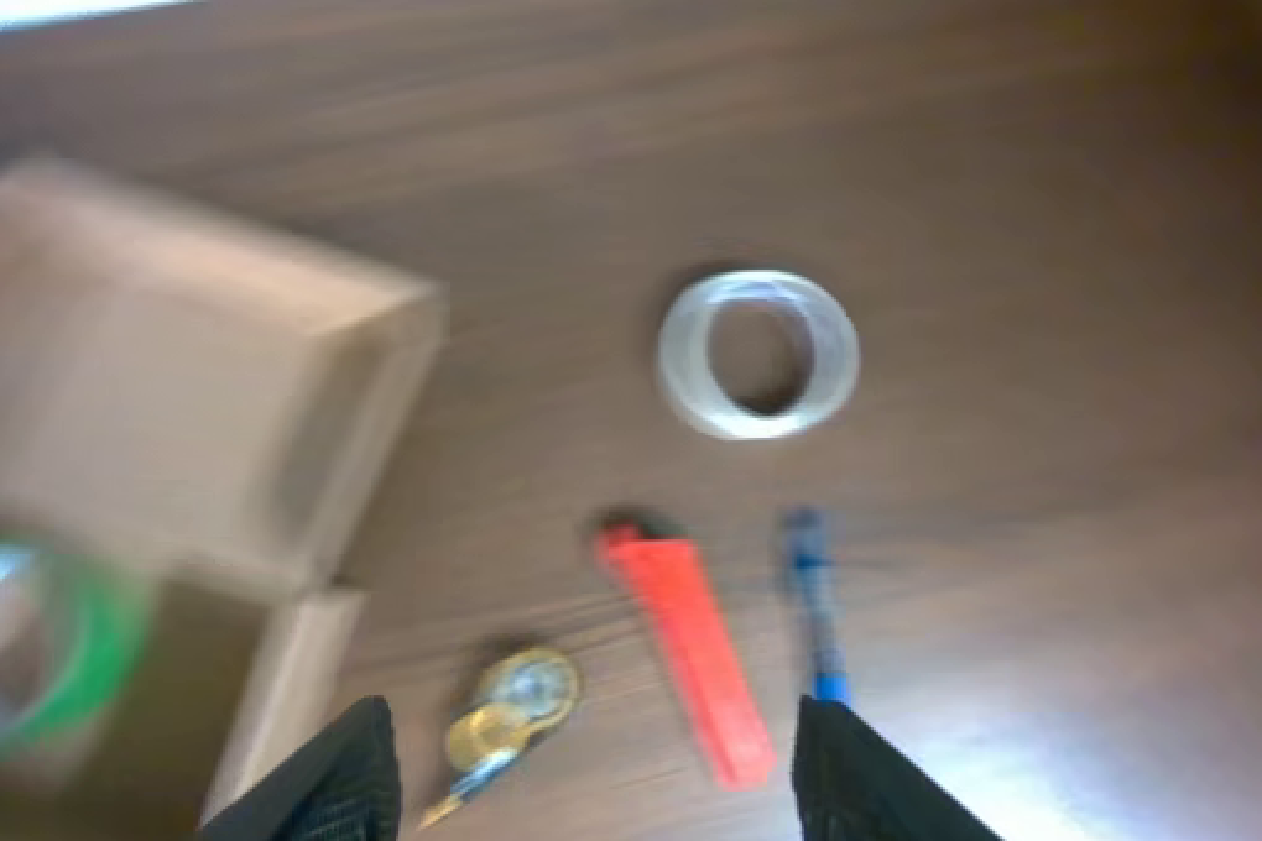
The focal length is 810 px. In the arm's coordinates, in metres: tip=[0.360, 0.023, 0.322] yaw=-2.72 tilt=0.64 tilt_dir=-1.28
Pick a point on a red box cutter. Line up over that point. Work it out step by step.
Red box cutter: pixel (649, 557)
Spot straight below the gripper: (540, 642)
Offset right in the image: about 0.055 m
Offset up in the image: about 0.043 m
Image right, in the arm's axes = (cos(yaw), sin(yaw)) = (cos(-2.72), sin(-2.72)) = (-0.912, -0.409)
Image up, in the arm's axes = (-sin(yaw), cos(yaw)) = (0.409, -0.912)
Move = offset right * image right + offset up * image up = 0.055 * (-0.912, -0.409) + 0.043 * (0.409, -0.912) = (-0.033, -0.062) m
Target = tip + move = (0.360, 0.023) + (-0.033, -0.062) = (0.327, -0.039) m
Length of the move = sqrt((-0.033)^2 + (-0.062)^2) = 0.070 m
Lined up before moving (within 0.02 m)? 0.070 >= 0.02, so no
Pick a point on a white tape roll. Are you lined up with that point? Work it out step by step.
White tape roll: pixel (770, 288)
Spot straight below the gripper: (540, 642)
Offset right in the image: about 0.126 m
Offset up in the image: about 0.197 m
Image right, in the arm's axes = (cos(yaw), sin(yaw)) = (cos(-2.72), sin(-2.72)) = (-0.912, -0.409)
Image up, in the arm's axes = (-sin(yaw), cos(yaw)) = (0.409, -0.912)
Move = offset right * image right + offset up * image up = 0.126 * (-0.912, -0.409) + 0.197 * (0.409, -0.912) = (-0.034, -0.231) m
Target = tip + move = (0.360, 0.023) + (-0.034, -0.231) = (0.326, -0.208) m
Length of the move = sqrt((-0.034)^2 + (-0.231)^2) = 0.233 m
Lined up (within 0.02 m)? 0.233 >= 0.02, so no
